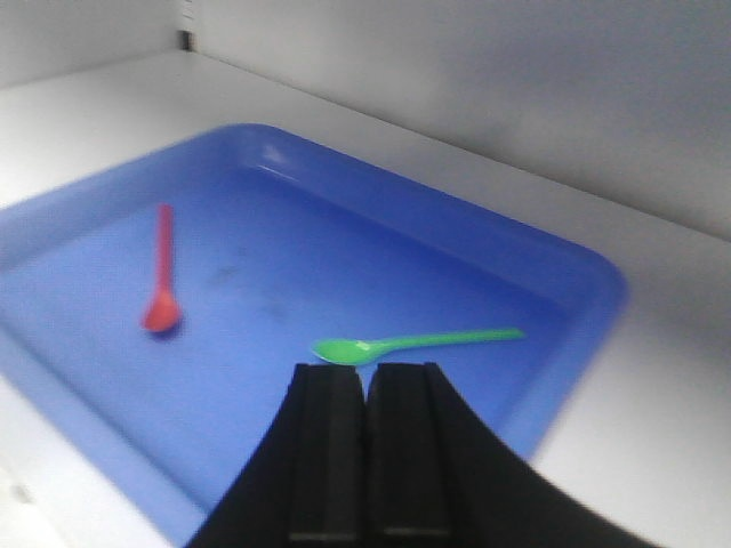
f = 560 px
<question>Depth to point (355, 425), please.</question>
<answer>roughly 9.5 cm</answer>
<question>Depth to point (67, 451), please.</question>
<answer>roughly 24.4 cm</answer>
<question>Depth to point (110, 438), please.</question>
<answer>roughly 22.0 cm</answer>
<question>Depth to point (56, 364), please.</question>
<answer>roughly 27.9 cm</answer>
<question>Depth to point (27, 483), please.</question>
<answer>roughly 23.2 cm</answer>
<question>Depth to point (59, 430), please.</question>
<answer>roughly 22.2 cm</answer>
